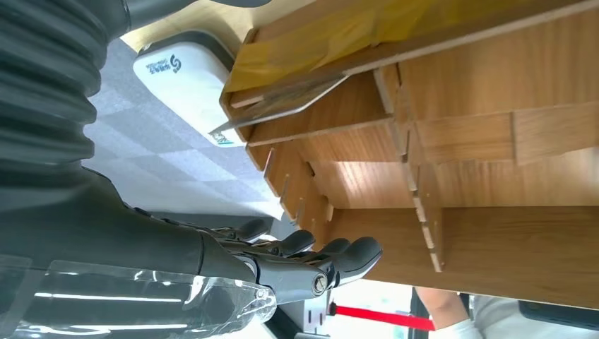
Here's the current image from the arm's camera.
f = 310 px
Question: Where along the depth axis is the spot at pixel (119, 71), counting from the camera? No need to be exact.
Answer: That's 161 cm.

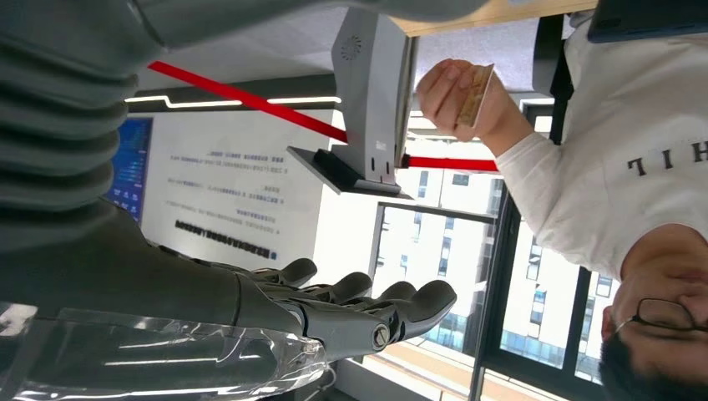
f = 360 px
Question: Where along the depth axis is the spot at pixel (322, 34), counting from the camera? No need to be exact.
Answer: That's 251 cm.

